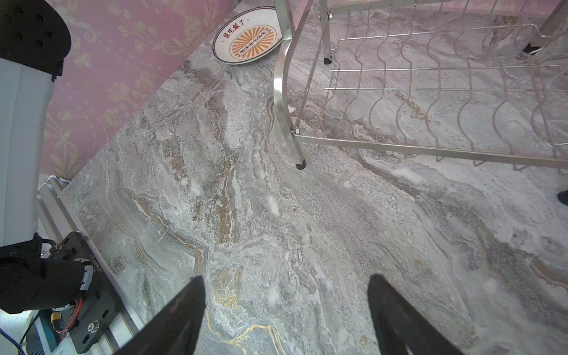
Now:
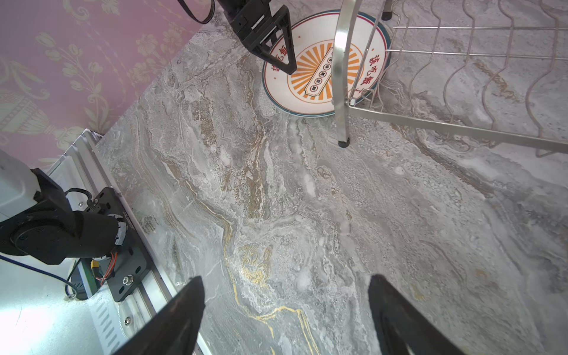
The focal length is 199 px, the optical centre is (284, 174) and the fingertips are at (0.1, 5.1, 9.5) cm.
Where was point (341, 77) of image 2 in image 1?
[283, 112]
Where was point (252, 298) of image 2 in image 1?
[225, 322]
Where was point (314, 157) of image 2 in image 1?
[276, 180]
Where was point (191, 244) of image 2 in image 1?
[163, 277]
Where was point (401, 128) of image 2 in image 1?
[346, 149]
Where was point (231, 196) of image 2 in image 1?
[202, 225]
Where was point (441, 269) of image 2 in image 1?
[388, 265]
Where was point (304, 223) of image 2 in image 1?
[271, 241]
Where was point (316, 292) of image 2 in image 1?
[285, 304]
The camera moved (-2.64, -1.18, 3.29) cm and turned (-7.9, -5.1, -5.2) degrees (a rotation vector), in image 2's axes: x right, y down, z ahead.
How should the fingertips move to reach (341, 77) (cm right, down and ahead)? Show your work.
Same point in image 1: (283, 112)
Lens distortion: small
Without the rotation = (283, 112) rotated by (7.9, 5.1, 5.2) degrees = (308, 81)
Disparity in x = 308 - 341 = -33 px
Pixels from centre = 308 - 284 = 24 px
Depth = (focal length * move right - pixels from centre * move ahead) / disparity = (199 * (-2.64) - 24 * 3.29) / (-33) = (-525.36 - 78.96) / (-33) = -604.32 / (-33) = 18.3 cm
Right of the camera ~ 5.3 cm
Down from the camera ~ -8.3 cm
Offset = (right, down, depth) - fingertips = (5.3, -8.3, 18.3) - (0.1, 5.1, 9.5) = (5.2, -13.4, 8.8) cm
If I closed now, would that point be between the fingertips? no
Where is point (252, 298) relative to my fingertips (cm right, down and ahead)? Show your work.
Same point in image 1: (225, 322)
Lens distortion: small
Without the rotation = (225, 322) rotated by (7.9, 5.1, 5.2) degrees = (237, 276)
Disparity in y = 276 - 298 = -22 px
Pixels from centre = 276 - 174 = 102 px
Depth = (focal length * move down - pixels from centre * move ahead) / disparity = (199 * (-1.18) - 102 * 3.29) / (-22) = (-234.82 - 335.58) / (-22) = -570.4 / (-22) = 25.9 cm
Right of the camera ~ -4.1 cm
Down from the camera ~ 15.1 cm
Offset = (right, down, depth) - fingertips = (-4.1, 15.1, 25.9) - (0.1, 5.1, 9.5) = (-4.2, 10.0, 16.4) cm
If I closed now, would that point be between the fingertips? no
